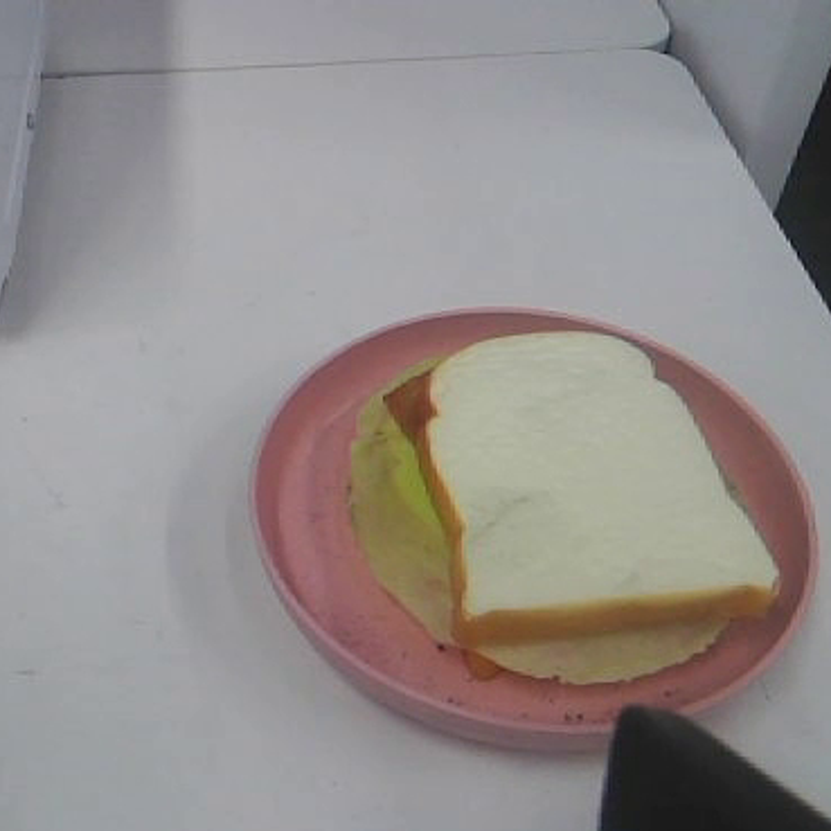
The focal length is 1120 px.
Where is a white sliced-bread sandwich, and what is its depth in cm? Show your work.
Position in the image: (591, 519)
Opposite edges: (444, 528), (708, 452)
Apparent size = √((708 − 444)² + (528 − 452)²) = 275 px
Actual size ≈ 10.4 cm
Depth = focal length × actual size / apparent size = 1120 × 10.4 / 275 = 42.4 cm
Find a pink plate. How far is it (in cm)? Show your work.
Position in the image: (332, 595)
Opposite edges: (254, 483), (812, 576)
Apparent size = √((812 − 254)² + (576 − 483)²) = 566 px
Actual size ≈ 20.7 cm
Depth = focal length × actual size / apparent size = 1120 × 20.7 / 566 = 41.0 cm
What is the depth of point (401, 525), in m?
0.43
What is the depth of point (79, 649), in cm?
42.5
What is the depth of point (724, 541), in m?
0.39
